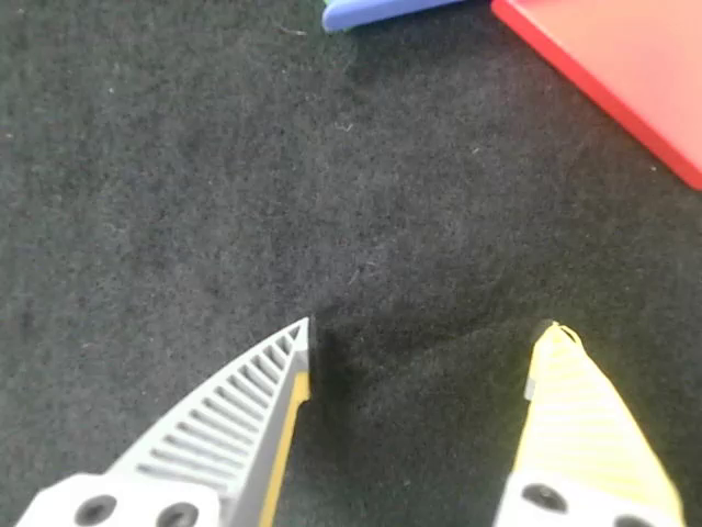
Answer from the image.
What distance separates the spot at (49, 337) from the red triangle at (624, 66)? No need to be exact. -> That's roughly 154mm.
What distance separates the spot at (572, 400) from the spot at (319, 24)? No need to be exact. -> That's roughly 103mm.
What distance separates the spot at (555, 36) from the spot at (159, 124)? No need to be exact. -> That's roughly 97mm.
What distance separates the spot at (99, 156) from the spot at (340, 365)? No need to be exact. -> That's roughly 82mm.
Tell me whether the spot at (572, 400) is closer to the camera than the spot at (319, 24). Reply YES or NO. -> YES
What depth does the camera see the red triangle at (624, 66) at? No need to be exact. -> Estimated at 113mm.
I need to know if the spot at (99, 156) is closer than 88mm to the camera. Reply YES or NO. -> NO
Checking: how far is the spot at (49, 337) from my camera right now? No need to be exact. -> Close to 129mm.
